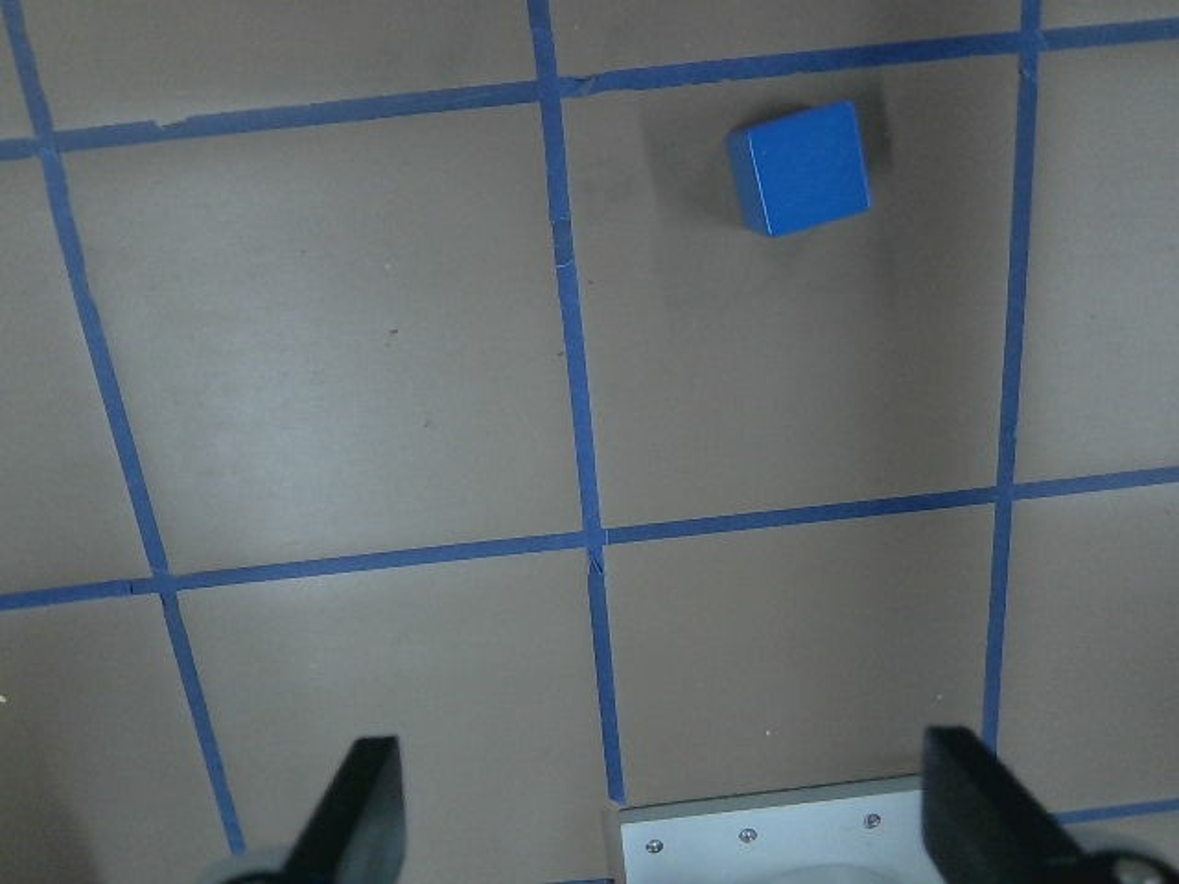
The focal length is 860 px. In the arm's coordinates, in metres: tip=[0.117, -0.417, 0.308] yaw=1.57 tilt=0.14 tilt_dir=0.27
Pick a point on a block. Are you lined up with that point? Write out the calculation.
Block: at (800, 170)
Going straight down, the gripper lands at: (593, 407)
Error right in the image ≈ 0.094 m
Error up in the image ≈ 0.118 m
Image right, in the arm's axes = (cos(yaw), sin(yaw)) = (cos(1.57), sin(1.57)) = (0.001, 1.000)
Image up, in the arm's axes = (-sin(yaw), cos(yaw)) = (-1.000, 0.001)
Move = error right × image right + error up × image up = 0.094 × (0.001, 1.000) + 0.118 × (-1.000, 0.001) = (-0.118, 0.094) m
New position = tip + move = (0.117, -0.417) + (-0.118, 0.094) = (-0.001, -0.323) m
Length of the move = √((-0.118)² + 0.094²) = 0.151 m
Lined up (within 0.02 m)? 0.151 ≥ 0.02, so no
